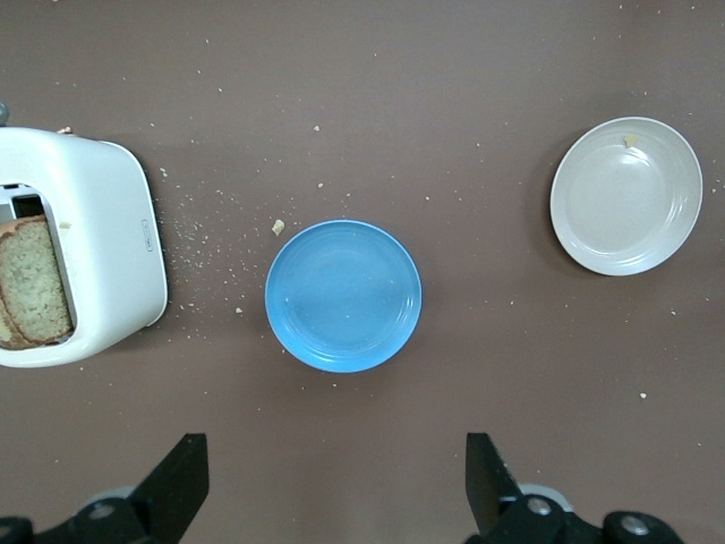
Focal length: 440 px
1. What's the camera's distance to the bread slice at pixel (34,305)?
About 404 millimetres
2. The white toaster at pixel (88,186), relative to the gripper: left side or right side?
Left
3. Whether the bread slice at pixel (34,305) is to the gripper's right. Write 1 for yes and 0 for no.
0
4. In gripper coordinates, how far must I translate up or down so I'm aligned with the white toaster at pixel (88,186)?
Up 126 millimetres
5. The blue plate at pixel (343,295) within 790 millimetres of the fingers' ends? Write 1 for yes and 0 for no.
1
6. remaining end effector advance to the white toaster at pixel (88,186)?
About 262 millimetres
